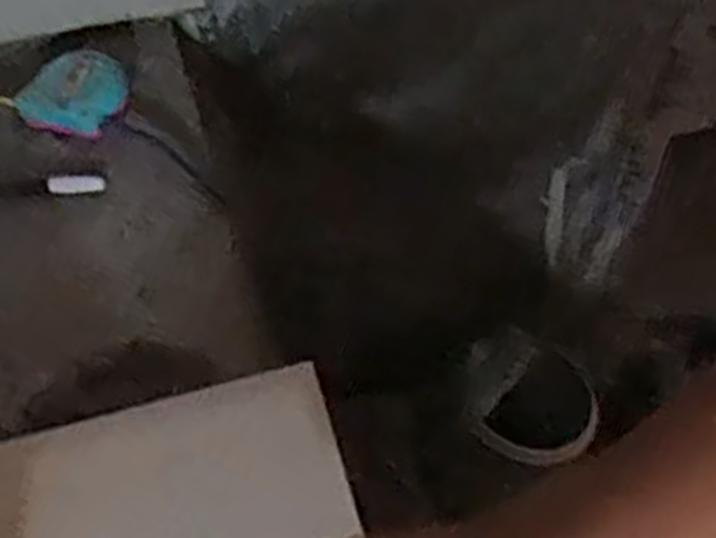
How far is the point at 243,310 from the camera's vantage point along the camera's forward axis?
0.654 metres

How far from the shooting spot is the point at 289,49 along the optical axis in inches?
35.57

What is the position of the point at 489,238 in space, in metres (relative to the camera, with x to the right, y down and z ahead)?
(0.158, -0.037, 1.201)

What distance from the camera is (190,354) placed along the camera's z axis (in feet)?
2.060

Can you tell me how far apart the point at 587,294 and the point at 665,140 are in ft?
0.715

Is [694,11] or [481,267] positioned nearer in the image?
[694,11]

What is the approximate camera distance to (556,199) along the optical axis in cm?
116.2

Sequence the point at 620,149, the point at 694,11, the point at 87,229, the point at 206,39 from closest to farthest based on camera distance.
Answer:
1. the point at 87,229
2. the point at 206,39
3. the point at 694,11
4. the point at 620,149

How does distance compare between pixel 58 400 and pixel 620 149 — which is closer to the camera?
pixel 58 400

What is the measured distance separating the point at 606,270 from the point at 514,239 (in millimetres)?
135

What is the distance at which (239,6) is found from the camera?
0.842 m

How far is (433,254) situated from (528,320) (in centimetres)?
14.8

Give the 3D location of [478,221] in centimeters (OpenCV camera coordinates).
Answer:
(14.1, -5.5, 118.3)

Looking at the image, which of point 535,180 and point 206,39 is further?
point 535,180

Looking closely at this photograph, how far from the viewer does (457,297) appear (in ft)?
4.045

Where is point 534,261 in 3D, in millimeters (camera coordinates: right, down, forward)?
(215, -9, 1223)

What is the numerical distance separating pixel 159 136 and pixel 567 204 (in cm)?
57.7

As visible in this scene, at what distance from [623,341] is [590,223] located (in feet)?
0.544

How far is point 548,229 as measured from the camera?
3.931 feet

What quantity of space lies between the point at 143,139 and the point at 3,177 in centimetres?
10.0

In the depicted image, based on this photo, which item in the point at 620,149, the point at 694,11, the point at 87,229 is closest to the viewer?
the point at 87,229

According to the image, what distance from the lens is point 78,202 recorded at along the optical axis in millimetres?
730

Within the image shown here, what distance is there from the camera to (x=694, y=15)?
97.7cm
